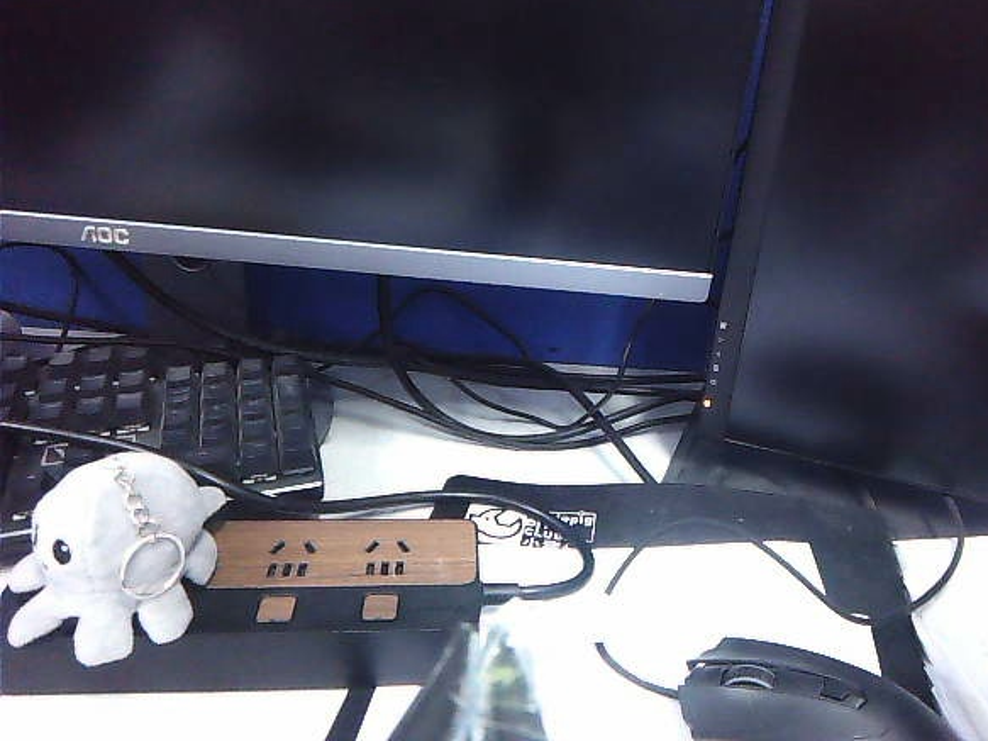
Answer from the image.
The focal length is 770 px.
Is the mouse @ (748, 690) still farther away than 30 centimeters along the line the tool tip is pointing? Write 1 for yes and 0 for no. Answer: 0
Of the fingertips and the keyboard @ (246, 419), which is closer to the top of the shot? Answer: the keyboard @ (246, 419)
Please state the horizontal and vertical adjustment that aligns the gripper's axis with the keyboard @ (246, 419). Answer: 16.1 centimeters to the left / 17.6 centimeters down
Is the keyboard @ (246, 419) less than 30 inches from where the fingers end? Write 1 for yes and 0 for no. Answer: 1
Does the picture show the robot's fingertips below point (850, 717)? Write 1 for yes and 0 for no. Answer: 0
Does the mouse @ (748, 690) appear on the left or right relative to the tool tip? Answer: right
